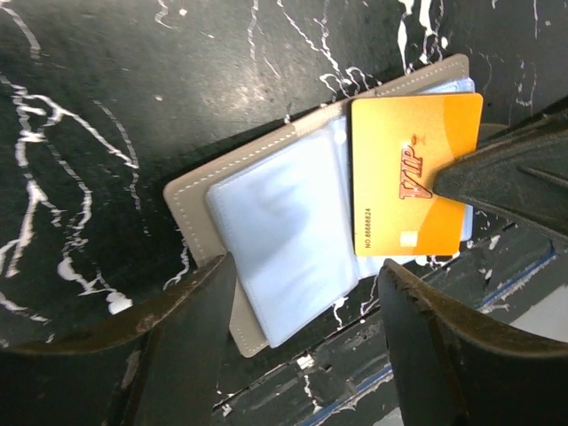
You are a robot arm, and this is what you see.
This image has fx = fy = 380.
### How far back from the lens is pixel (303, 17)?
14.8 cm

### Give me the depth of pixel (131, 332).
7.8 cm

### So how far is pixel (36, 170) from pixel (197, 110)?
5.7 cm

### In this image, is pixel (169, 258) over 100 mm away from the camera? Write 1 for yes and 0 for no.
1

